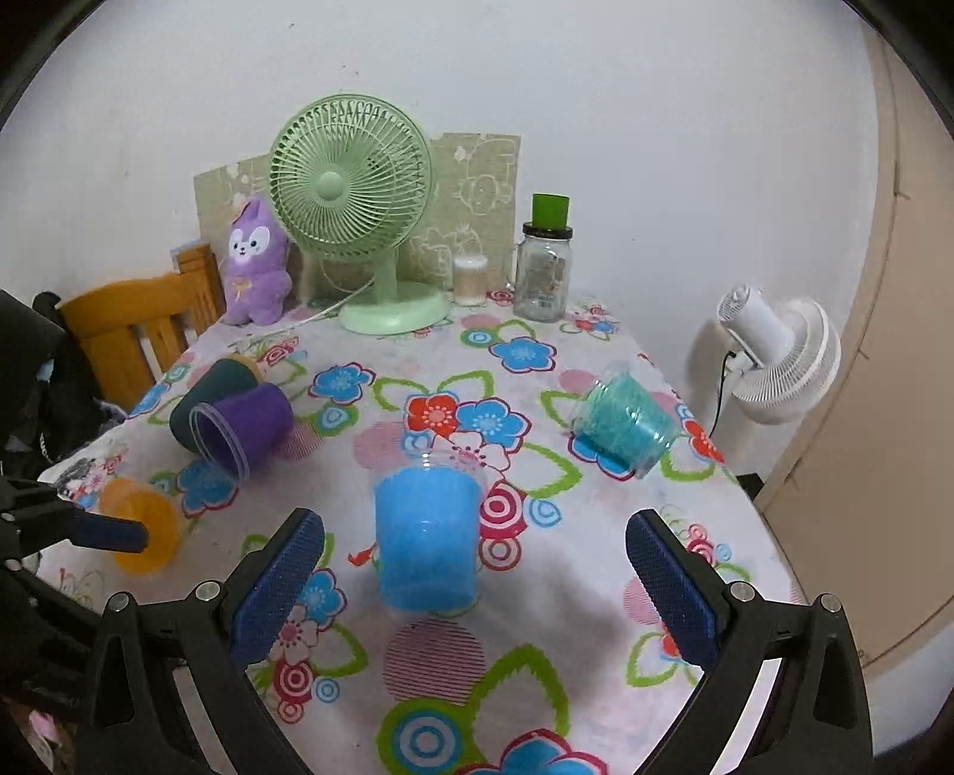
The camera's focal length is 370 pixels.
Held up as a printed transparency and seen from its printed side, which side of the blue cup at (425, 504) would the purple plush toy be on, right or left?
Answer:
Left.
If the camera's near clipping plane were pushed steadily outward, which of the blue cup or the white fan at (773, 388) would get clipped first?
Answer:
The blue cup.
Suppose the white fan at (773, 388) slid a tiny bit right within the picture. Would its on-screen distance from the green desk fan at (349, 170) grow?
Answer:
Yes.
With scissors working down from the picture's top, which of the blue cup or the purple plush toy do they reach first?
Answer:
The purple plush toy.
If I want a cropped picture showing the purple plush toy without the blue cup, should I cut from the right or left side?
Answer:
Right.
